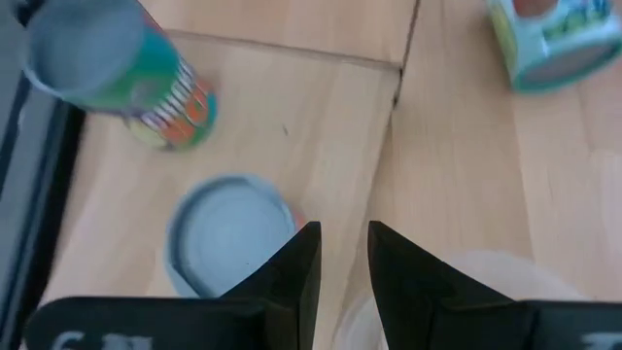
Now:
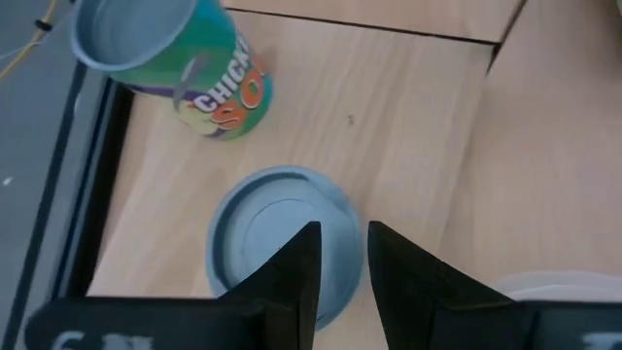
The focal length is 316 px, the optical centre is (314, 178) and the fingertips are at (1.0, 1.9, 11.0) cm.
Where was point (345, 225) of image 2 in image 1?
[281, 222]
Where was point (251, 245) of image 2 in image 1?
[206, 245]
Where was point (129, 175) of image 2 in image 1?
[84, 186]
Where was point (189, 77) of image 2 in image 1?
[137, 98]
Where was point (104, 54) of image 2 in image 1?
[54, 79]
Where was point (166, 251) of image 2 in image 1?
[123, 254]
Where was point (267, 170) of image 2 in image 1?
[215, 177]
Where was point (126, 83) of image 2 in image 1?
[77, 104]
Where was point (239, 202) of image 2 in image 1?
[192, 206]
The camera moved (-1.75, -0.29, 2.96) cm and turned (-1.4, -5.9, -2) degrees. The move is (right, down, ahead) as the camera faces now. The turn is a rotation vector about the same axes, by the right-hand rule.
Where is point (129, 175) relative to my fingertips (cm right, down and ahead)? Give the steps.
Match in image 1: (84, 186)
Lens distortion: small
Without the rotation = (84, 186) rotated by (1.4, 5.9, 2) degrees = (130, 171)
Shift in y = 171 - 175 = -4 px, too small to triangulate
Estimated depth ~ 26.5 cm
Right of the camera = (x - centre x) * depth / focal length = (129 - 314) * 26.5 / 316 = -15.5 cm
Down from the camera = (y - centre y) * depth / focal length = (175 - 178) * 26.5 / 316 = -0.3 cm
Offset = (right, down, depth) - fingertips = (-15.5, -0.3, 26.5) - (1.0, 1.9, 11.0) = (-16.5, -2.2, 15.5) cm
Would the fingertips close on that exact spot? no
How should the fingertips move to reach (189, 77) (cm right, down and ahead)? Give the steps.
Match in image 1: (137, 98)
Lens distortion: small
Without the rotation = (137, 98) rotated by (1.4, 5.9, 2) degrees = (179, 89)
Shift in y = 89 - 77 = 12 px
Pixels from centre = 89 - 178 = -89 px
Depth = (focal length * move down - pixels from centre * move ahead) / shift = (316 * (-0.29) - (-89) * 2.96) / 12 = (-91.64 - (-263.44)) / 12 = 171.8 / 12 = 14.3 cm
Right of the camera = (x - centre x) * depth / focal length = (189 - 314) * 14.3 / 316 = -5.7 cm
Down from the camera = (y - centre y) * depth / focal length = (77 - 178) * 14.3 / 316 = -4.6 cm
Offset = (right, down, depth) - fingertips = (-5.7, -4.6, 14.3) - (1.0, 1.9, 11.0) = (-6.7, -6.5, 3.3) cm
Would the fingertips close on that exact spot? no
